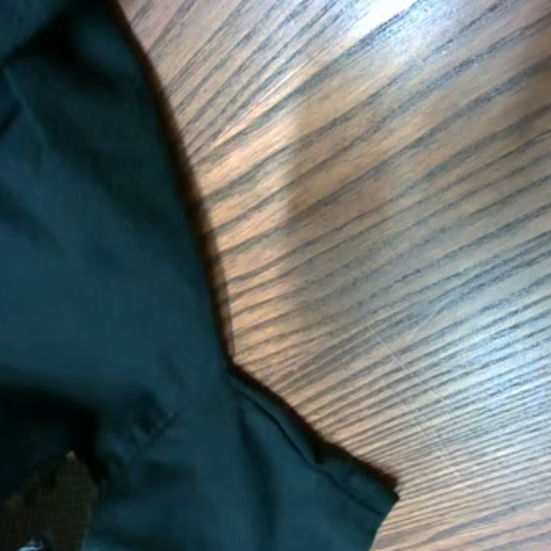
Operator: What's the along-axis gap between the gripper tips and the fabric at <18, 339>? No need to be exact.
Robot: 10 centimetres.
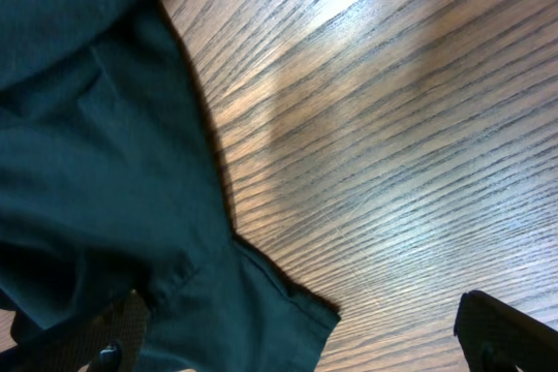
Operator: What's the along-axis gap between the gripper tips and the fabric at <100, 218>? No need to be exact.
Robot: 10 centimetres.
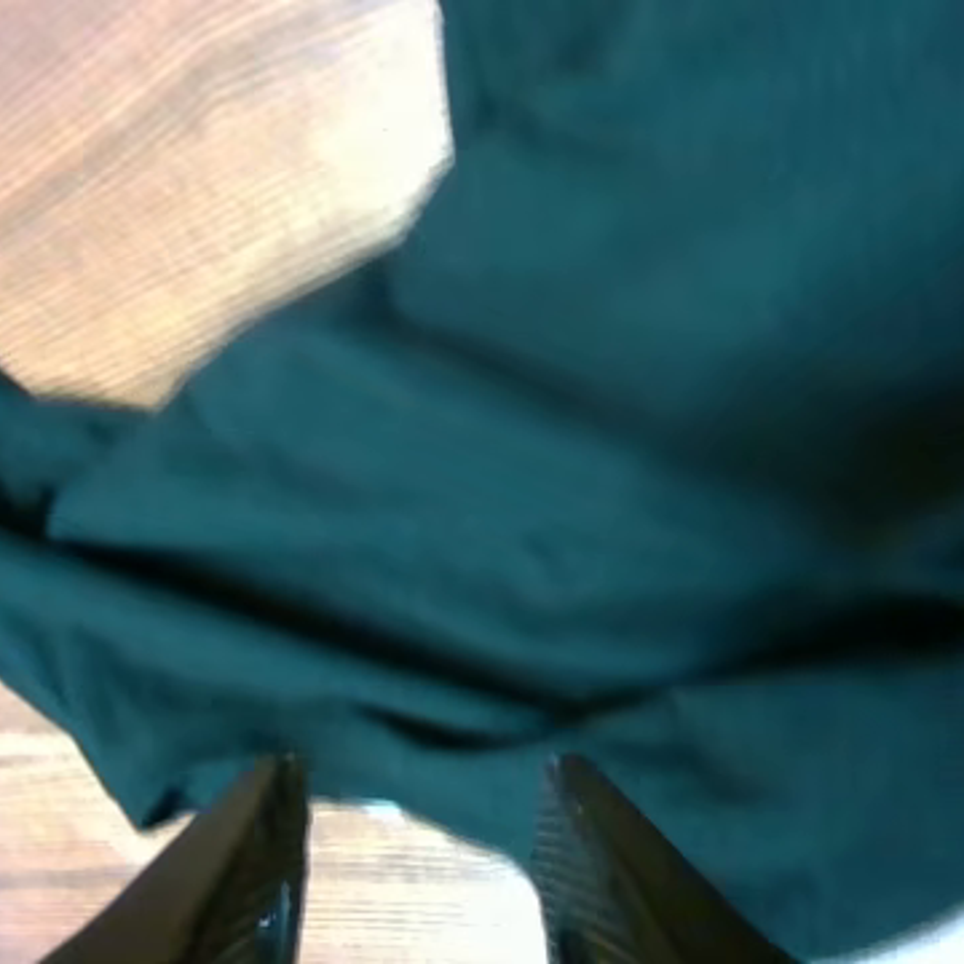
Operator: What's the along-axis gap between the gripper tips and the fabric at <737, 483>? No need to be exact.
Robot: 13 centimetres.
